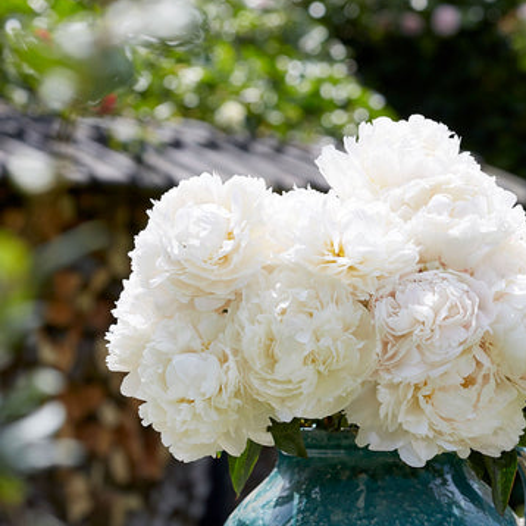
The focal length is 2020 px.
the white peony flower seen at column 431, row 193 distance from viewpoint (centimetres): 158
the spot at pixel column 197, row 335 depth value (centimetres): 155
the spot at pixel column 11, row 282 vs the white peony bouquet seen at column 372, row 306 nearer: spot at pixel column 11, row 282
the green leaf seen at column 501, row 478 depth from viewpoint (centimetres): 163
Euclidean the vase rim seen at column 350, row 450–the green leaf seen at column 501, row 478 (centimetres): 13
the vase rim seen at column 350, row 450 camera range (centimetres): 160
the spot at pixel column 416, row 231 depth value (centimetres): 155
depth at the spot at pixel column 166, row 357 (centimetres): 154
